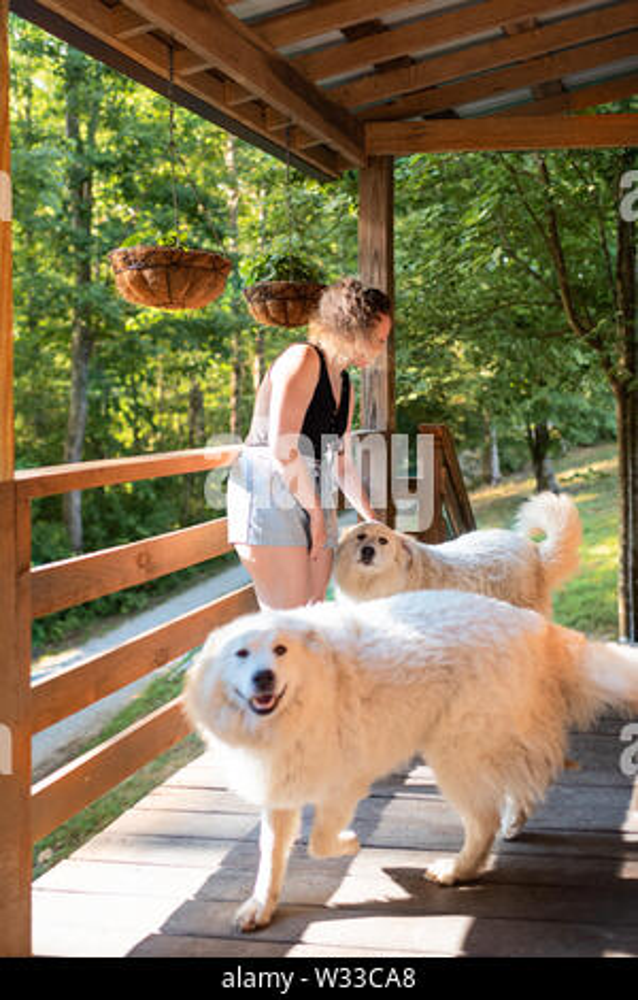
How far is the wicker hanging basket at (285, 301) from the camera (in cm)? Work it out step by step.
Endpoints: (245, 295), (320, 297)
Actual size ~ 31.7 cm
Size in pixels = sqrt((320 - 245)**2 + (297 - 295)**2) = 75 px
Focal length ~ 920 px
Distance = focal length * actual size / size in pixels = 920 * 31.7 / 75 = 388.9 cm
